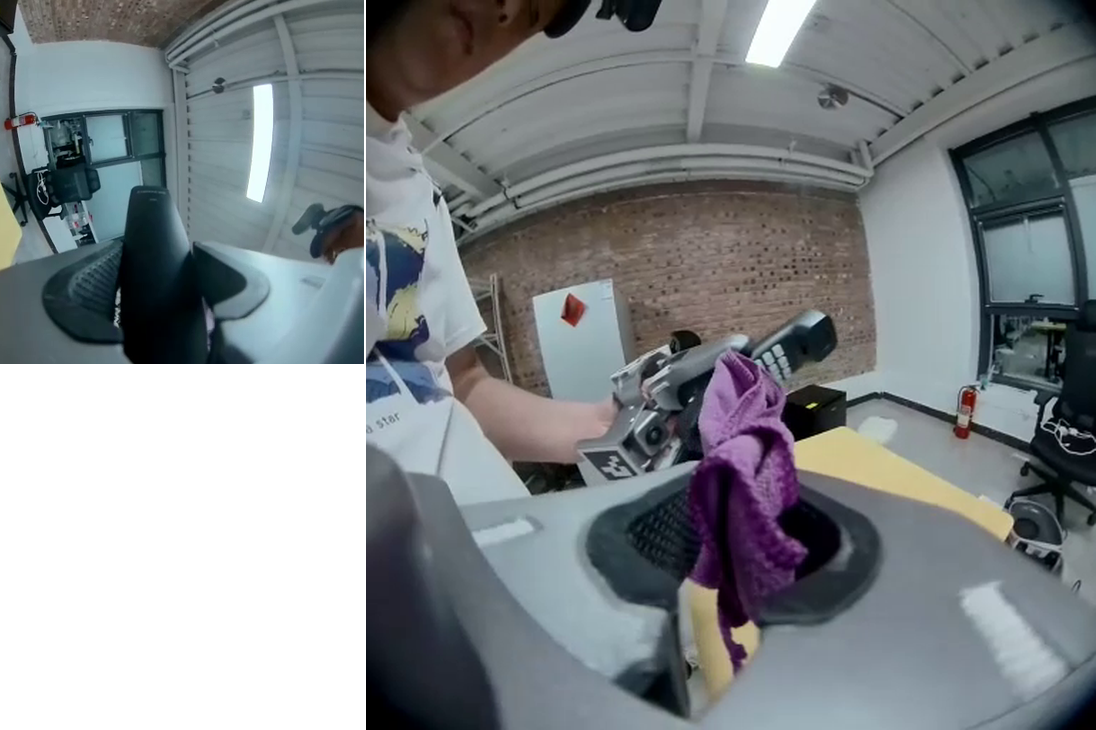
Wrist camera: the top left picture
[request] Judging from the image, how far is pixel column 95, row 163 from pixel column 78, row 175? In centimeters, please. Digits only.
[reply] 60
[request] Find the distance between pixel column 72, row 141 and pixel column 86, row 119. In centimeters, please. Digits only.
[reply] 45
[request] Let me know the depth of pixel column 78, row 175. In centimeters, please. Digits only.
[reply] 146
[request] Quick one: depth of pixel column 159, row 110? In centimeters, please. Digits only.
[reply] 257
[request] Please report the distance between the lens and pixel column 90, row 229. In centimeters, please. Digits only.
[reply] 222
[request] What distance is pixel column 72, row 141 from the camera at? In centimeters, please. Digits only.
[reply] 175
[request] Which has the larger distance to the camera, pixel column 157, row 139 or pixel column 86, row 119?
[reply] pixel column 157, row 139
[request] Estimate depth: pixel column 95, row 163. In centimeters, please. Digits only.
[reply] 201
